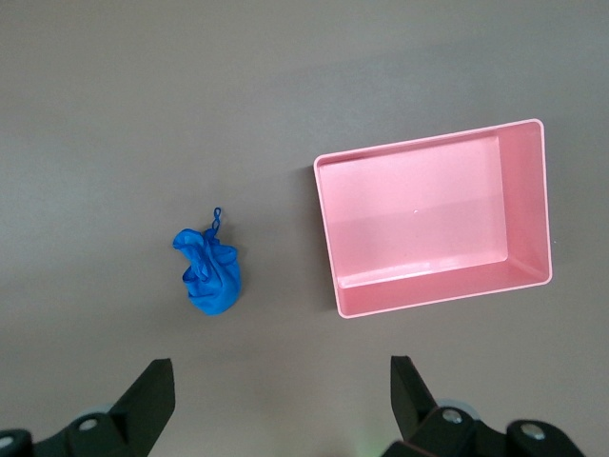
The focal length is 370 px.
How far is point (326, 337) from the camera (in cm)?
67.0
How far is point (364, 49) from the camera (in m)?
0.579
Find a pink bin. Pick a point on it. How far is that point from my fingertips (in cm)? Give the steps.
Where the fingertips would meet: pixel (282, 364), depth ≈ 16.4 cm
Pink bin: pixel (434, 219), depth ≈ 62.8 cm
Forward = object depth - fingertip depth = 62.8 - 16.4 = 46.4 cm
Right of the fingertips ≈ 22.9 cm
Down from the fingertips ≈ -7.8 cm
Total distance = √(forward² + right² + down²) = √(46.4² + 22.9² + (-7.8)²) = 52.3 cm
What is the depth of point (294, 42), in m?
0.577
